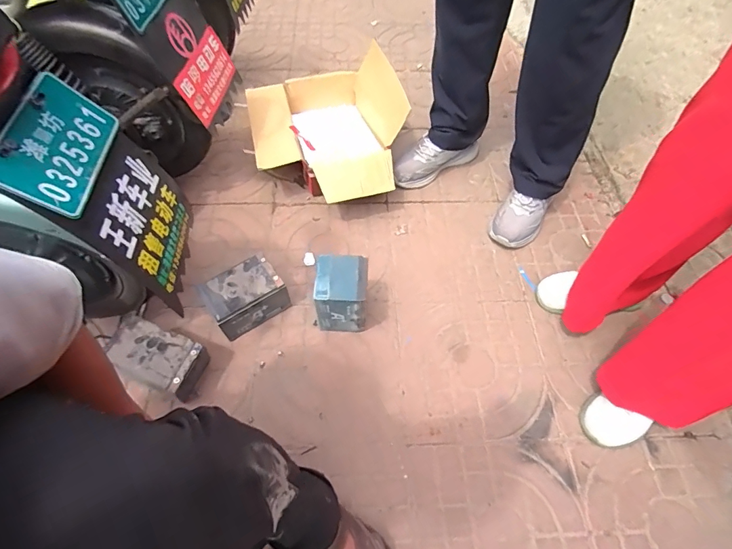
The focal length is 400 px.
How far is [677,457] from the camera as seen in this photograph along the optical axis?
29.72 inches

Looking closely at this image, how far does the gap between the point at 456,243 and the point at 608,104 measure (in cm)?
72.3

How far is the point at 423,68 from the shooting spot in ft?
4.606

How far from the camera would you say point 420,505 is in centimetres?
70.7

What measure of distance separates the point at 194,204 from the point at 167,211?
0.442 meters

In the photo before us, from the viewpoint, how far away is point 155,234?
603 millimetres

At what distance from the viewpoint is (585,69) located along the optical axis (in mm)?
734

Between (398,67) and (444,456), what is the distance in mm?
1251

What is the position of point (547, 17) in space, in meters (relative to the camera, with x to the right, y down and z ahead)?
(0.313, -0.444, 0.697)

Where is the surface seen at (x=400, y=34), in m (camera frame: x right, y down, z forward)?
(0.134, -0.918, 1.545)

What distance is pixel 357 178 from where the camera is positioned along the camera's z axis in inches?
37.33

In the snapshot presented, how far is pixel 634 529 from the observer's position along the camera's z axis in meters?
0.695

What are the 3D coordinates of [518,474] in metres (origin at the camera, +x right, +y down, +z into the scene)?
(0.278, 0.366, 0.737)

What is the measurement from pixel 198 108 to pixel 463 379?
0.759 meters

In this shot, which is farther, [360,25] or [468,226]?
[360,25]

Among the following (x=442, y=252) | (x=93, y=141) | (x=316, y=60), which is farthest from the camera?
(x=316, y=60)

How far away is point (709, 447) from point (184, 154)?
1.274 meters

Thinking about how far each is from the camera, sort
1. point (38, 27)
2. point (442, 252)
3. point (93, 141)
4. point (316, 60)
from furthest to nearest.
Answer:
point (316, 60)
point (442, 252)
point (38, 27)
point (93, 141)

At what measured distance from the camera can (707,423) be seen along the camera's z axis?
2.561 ft

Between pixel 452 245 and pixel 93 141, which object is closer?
pixel 93 141

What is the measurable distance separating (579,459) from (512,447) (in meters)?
0.124

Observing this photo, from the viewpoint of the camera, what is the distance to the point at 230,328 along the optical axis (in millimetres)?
820

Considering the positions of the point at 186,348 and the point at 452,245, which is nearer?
the point at 186,348
